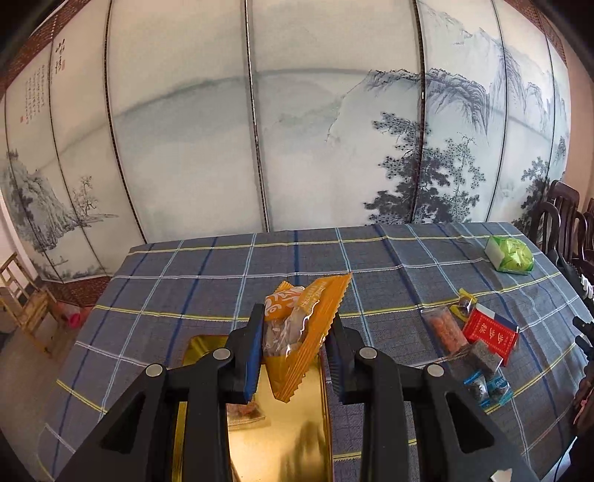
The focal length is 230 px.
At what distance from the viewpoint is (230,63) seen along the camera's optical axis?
0.45 meters

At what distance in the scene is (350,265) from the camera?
45.9cm

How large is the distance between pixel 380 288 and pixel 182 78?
29.12 inches

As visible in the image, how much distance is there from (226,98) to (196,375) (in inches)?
26.13

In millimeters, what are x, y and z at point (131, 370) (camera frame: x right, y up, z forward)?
(-267, -193, 264)

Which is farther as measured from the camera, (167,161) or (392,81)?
(167,161)

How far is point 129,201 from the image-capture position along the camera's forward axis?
66.5 centimetres

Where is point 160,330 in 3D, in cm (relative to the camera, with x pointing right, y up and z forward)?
(-24.0, -14.0, 33.8)

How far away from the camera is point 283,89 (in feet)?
1.65

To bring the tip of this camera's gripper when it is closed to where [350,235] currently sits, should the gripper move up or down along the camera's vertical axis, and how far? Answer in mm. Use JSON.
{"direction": "up", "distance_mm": 74}

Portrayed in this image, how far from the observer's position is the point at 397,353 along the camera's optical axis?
0.943 ft

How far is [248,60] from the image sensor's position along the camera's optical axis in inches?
17.60

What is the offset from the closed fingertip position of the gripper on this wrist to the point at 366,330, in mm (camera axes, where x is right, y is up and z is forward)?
(110, -87, 199)

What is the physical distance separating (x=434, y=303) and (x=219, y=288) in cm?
40.8

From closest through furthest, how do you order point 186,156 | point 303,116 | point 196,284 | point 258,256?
point 196,284 → point 258,256 → point 303,116 → point 186,156

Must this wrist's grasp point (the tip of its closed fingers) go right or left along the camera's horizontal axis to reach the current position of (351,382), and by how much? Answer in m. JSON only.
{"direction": "right", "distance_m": 0.018}

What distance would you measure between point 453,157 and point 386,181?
0.947 feet

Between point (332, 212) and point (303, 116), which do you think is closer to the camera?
point (303, 116)

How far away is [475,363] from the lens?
227 millimetres

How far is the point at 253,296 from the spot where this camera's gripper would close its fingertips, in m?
0.29

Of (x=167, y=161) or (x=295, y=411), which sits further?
(x=167, y=161)

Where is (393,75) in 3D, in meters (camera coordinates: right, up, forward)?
(0.276, 0.499, 0.459)

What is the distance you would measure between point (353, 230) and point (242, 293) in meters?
0.32

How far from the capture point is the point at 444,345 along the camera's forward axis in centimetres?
28.0

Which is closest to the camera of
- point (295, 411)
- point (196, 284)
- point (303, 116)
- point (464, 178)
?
point (295, 411)

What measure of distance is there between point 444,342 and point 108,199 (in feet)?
3.61

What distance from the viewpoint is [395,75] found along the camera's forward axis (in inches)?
18.05
